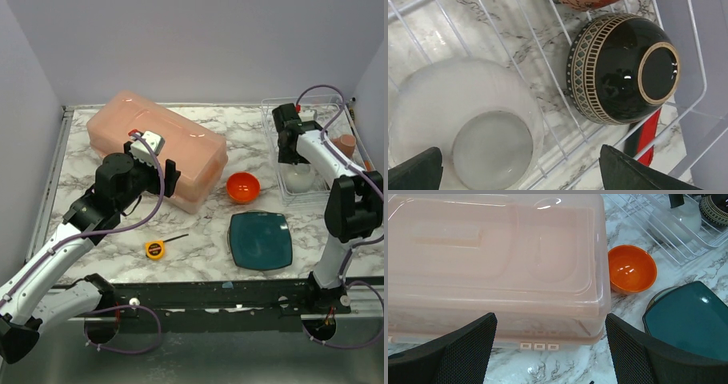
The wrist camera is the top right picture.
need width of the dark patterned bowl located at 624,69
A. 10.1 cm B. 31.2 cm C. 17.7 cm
A
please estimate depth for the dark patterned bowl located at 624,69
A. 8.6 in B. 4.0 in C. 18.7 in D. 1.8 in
A
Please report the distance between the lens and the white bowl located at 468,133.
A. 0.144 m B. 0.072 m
A
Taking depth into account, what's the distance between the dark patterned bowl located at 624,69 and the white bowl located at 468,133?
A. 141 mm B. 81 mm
A
